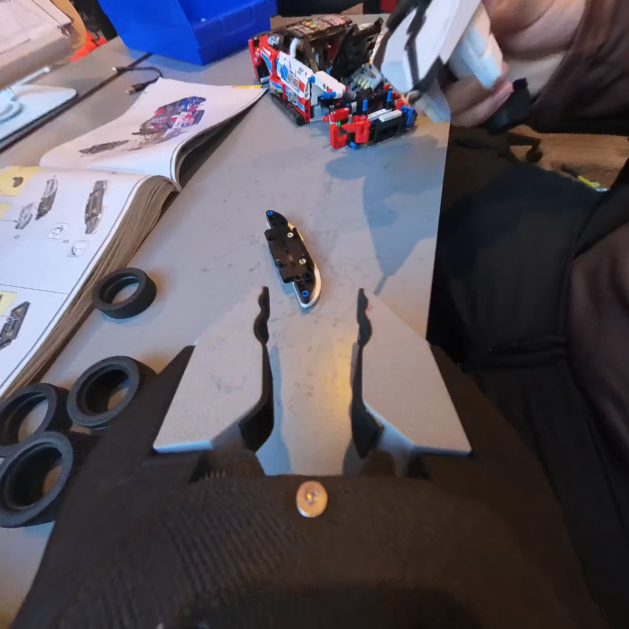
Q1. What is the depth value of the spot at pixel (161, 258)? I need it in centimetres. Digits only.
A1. 23.9

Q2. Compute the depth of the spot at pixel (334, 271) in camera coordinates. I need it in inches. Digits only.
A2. 8.5

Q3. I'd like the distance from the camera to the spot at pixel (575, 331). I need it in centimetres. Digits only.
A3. 22.6

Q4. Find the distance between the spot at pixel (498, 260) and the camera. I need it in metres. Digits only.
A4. 0.296

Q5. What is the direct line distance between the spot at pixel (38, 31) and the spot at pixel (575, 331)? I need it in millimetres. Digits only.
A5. 752

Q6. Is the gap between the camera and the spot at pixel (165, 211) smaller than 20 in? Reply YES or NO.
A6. YES

